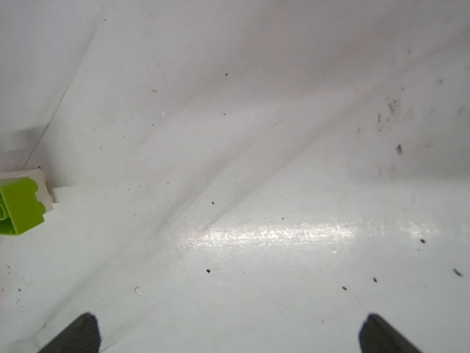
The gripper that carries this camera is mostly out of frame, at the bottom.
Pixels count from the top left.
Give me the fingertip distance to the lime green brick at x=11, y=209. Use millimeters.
about 173 millimeters

